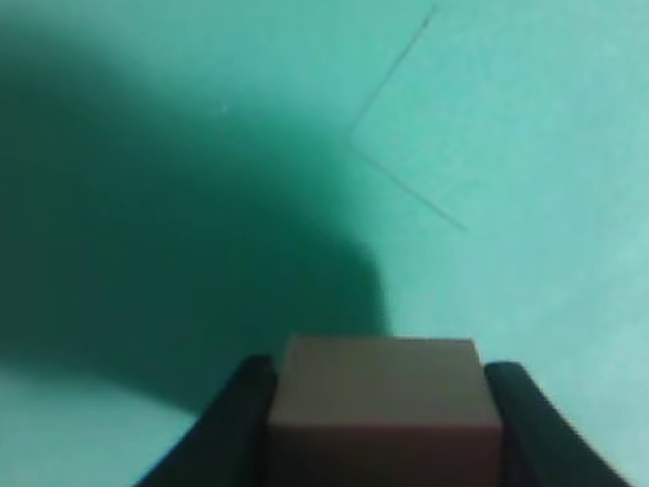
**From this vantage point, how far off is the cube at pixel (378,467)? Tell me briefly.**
10.2 cm from the camera.

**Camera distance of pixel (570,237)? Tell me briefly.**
14.3 cm or so.

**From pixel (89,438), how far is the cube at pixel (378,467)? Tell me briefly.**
Just about 7.6 cm.

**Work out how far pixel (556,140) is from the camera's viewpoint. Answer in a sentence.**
Its depth is about 13.9 cm.

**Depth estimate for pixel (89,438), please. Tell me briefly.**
Estimated at 15.7 cm.

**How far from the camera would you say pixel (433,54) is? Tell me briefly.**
About 13.7 cm.

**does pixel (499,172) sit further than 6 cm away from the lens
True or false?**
True.

